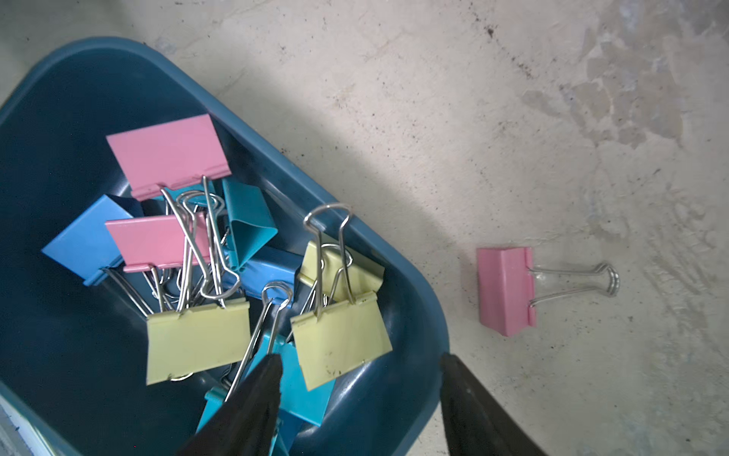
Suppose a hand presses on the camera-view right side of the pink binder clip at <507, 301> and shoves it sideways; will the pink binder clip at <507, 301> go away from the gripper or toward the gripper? toward the gripper
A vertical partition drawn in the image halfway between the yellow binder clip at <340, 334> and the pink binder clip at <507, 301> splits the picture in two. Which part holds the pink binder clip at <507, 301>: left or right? right
